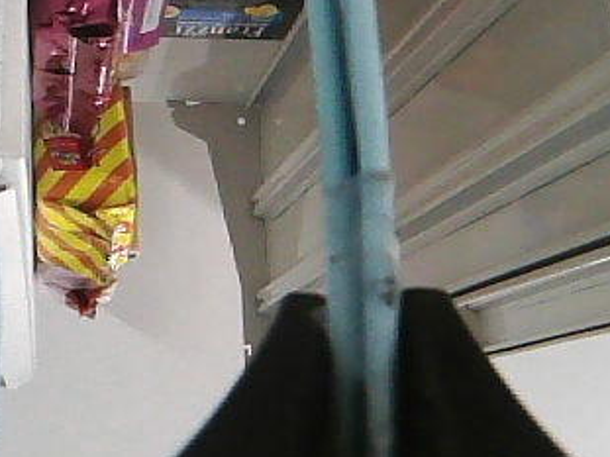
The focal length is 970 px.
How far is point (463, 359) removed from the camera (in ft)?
0.324

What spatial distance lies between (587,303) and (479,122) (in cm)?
57.6

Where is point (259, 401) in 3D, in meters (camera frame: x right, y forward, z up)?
(-0.004, 0.091, -0.016)

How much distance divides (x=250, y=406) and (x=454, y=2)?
602 mm

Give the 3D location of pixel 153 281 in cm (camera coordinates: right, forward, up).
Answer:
(-21.9, 145.6, -7.6)

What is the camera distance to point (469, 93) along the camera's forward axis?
0.669 meters

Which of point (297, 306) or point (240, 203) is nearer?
point (297, 306)

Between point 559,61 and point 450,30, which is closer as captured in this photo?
point 559,61

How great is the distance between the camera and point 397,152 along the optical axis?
821mm

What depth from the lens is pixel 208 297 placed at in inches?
58.50

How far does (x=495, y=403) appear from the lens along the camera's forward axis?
91 mm

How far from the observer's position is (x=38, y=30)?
500 mm

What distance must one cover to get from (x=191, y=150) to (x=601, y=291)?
679mm

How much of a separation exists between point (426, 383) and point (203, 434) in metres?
0.022

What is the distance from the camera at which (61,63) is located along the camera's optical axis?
1.758 ft

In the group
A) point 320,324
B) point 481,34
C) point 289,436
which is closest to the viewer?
point 289,436

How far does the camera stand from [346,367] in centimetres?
9.7

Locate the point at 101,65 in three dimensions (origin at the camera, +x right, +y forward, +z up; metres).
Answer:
(-0.114, 0.542, 0.091)

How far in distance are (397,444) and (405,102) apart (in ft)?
2.421

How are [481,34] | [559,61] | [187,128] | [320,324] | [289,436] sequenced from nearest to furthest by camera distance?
[289,436]
[320,324]
[559,61]
[481,34]
[187,128]

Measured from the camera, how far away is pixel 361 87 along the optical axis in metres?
0.111

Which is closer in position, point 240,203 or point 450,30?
point 450,30

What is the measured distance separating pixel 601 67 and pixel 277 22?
1.216ft
